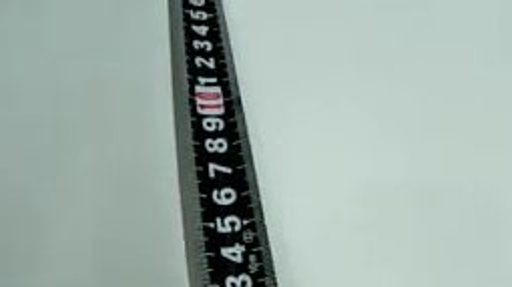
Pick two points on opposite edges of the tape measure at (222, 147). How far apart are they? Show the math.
True span ≈ 2.6 cm
Edge pixels: (180, 155), (247, 143)
Span in pixels = √((247 - 180)² + (155 - 143)²) = 68 px
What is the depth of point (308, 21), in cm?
19.8
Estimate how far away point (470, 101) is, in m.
0.180
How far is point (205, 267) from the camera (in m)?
0.133
